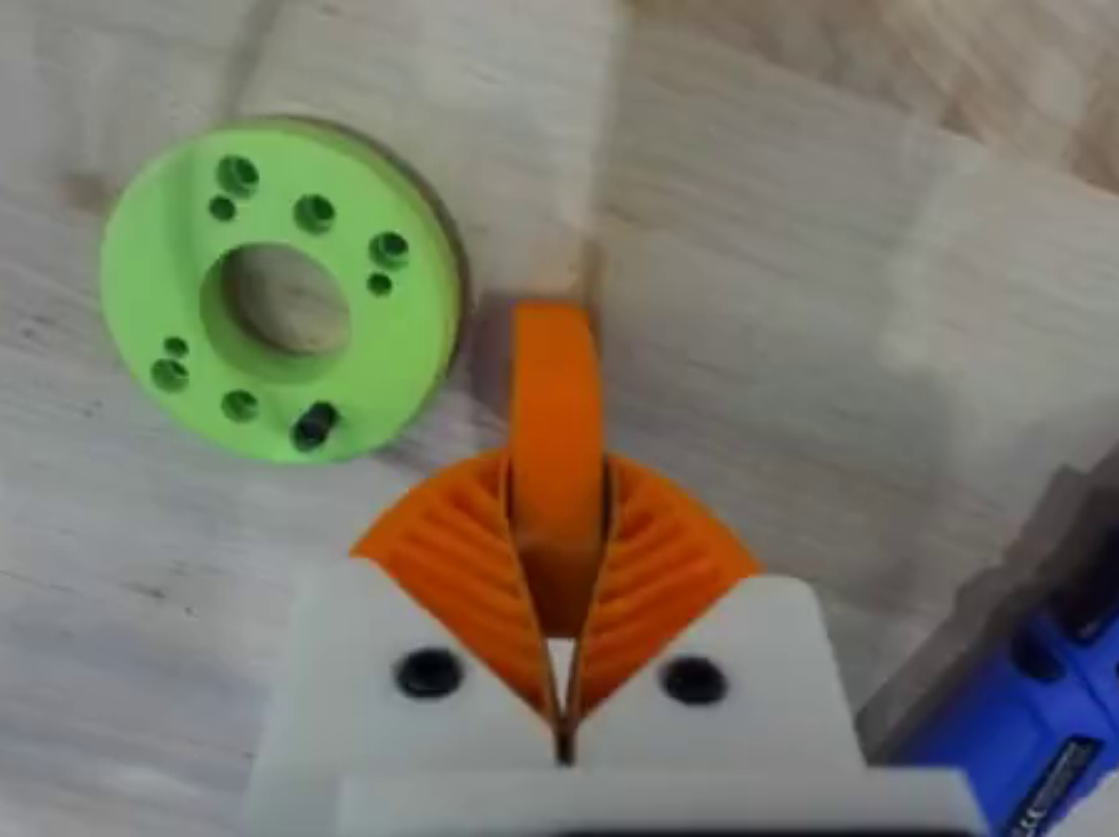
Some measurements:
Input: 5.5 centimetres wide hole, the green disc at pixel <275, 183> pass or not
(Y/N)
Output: N
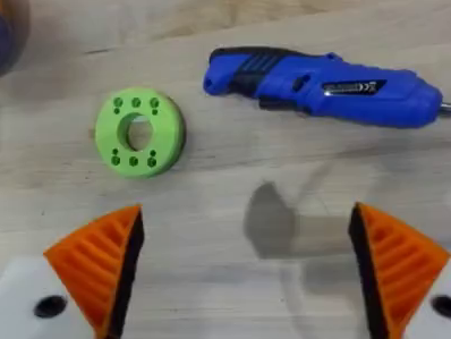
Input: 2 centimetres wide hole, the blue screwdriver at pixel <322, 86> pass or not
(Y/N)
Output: N
